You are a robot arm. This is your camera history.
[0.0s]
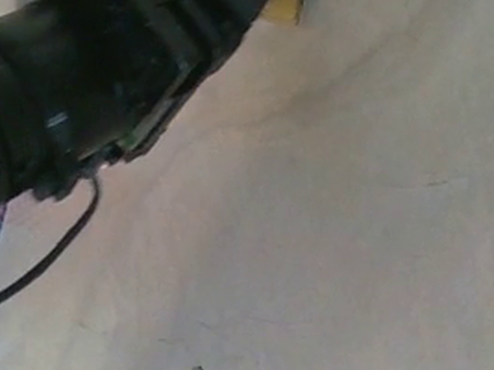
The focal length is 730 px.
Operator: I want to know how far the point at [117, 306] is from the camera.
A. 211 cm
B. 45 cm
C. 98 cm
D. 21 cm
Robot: B
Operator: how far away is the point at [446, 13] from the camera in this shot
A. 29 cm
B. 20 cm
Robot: A
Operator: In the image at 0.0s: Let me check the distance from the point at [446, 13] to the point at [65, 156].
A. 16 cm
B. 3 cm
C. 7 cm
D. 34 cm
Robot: A
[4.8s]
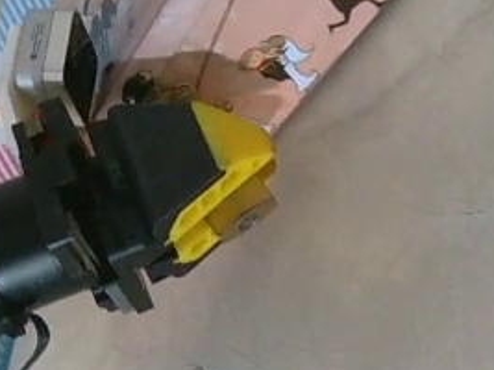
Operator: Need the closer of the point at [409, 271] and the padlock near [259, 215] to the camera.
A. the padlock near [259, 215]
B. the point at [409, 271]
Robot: B
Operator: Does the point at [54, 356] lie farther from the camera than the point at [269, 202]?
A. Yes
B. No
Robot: A
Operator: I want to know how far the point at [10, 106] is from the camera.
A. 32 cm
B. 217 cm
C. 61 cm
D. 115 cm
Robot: A
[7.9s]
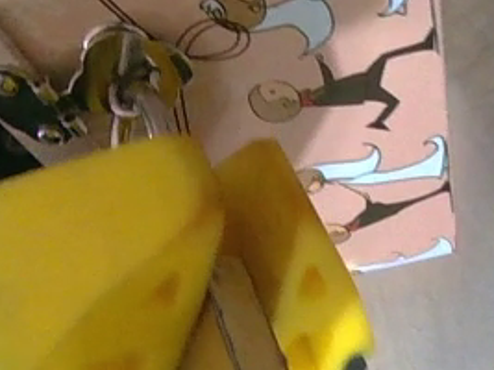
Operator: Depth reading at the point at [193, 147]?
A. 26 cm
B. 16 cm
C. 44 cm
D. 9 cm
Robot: D
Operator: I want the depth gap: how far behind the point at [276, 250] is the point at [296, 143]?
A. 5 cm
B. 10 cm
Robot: A
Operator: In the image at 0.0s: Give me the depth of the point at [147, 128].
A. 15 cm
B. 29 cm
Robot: B
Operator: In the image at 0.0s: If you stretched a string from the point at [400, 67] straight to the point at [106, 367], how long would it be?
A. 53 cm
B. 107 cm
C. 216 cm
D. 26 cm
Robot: D
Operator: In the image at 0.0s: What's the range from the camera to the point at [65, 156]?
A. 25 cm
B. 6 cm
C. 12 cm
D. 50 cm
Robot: A
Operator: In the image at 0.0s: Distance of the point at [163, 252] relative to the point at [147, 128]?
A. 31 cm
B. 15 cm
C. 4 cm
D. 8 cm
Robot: B
